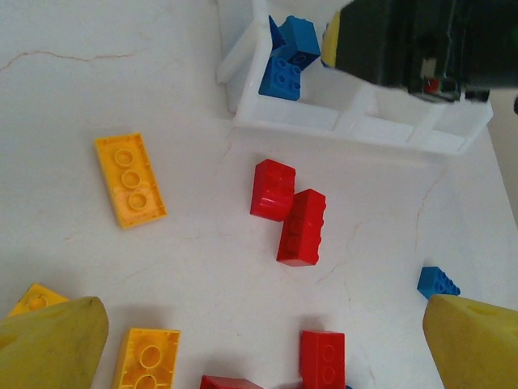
If I put my fingers on the right side of the red lego at column 273, row 181, from the camera's view, are they between the red lego at column 273, row 181 and the blue brick at column 434, row 281? Answer: yes
If x increases rightward in the image, is the image x of the blue brick at column 434, row 281 minus the image x of the red lego at column 273, row 181 positive or negative? Answer: positive
